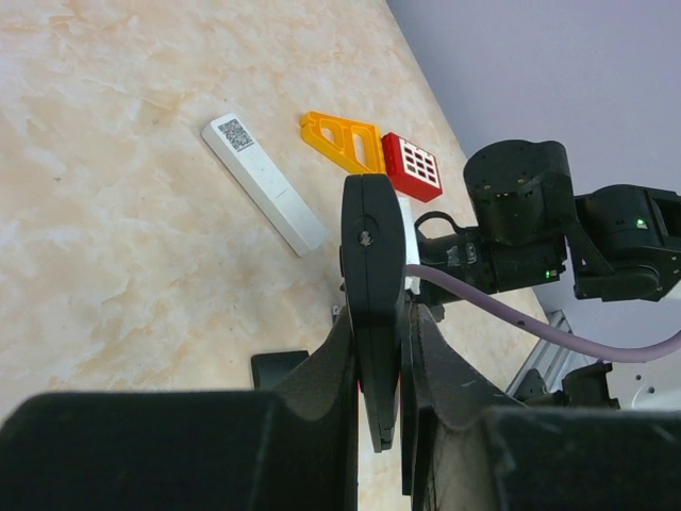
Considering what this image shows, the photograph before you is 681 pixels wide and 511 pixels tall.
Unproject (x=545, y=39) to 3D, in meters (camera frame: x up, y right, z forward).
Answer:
(0.362, 0.343, 0.734)

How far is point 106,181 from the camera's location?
14.29 inches

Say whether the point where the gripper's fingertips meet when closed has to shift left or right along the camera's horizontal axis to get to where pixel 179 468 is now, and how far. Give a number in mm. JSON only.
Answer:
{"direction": "left", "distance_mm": 27}

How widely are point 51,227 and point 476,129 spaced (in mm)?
722

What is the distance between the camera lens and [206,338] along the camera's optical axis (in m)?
0.368

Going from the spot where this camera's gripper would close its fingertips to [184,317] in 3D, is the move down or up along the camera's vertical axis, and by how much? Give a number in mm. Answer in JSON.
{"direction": "down", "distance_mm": 28}

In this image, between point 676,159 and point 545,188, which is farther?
point 676,159

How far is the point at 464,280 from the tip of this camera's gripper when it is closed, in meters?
0.227

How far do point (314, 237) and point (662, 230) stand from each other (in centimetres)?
29.6

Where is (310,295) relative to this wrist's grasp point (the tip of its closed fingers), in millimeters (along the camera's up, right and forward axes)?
(-19, -44, 305)

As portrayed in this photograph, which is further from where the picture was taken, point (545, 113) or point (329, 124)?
point (545, 113)

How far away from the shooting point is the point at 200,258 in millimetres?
391

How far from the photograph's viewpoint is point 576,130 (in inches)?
29.19

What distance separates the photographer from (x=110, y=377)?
31.5 centimetres

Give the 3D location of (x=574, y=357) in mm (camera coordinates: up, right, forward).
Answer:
(-187, 429, 803)

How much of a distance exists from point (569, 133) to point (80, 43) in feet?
2.296

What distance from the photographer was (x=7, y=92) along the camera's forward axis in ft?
1.119

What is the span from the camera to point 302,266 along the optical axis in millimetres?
461

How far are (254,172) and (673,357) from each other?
481 millimetres

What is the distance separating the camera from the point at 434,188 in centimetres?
63.0

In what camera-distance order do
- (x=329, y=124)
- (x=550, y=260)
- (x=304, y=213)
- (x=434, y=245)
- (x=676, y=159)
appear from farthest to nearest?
(x=676, y=159) → (x=329, y=124) → (x=304, y=213) → (x=434, y=245) → (x=550, y=260)

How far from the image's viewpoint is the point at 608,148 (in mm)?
718

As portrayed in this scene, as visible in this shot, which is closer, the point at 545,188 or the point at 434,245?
the point at 545,188

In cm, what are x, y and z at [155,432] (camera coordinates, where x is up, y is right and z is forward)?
(-1.3, -1.3, 3.4)

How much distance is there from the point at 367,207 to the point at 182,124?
37.1 cm

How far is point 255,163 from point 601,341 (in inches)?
28.62

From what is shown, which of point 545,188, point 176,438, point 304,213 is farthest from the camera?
point 304,213
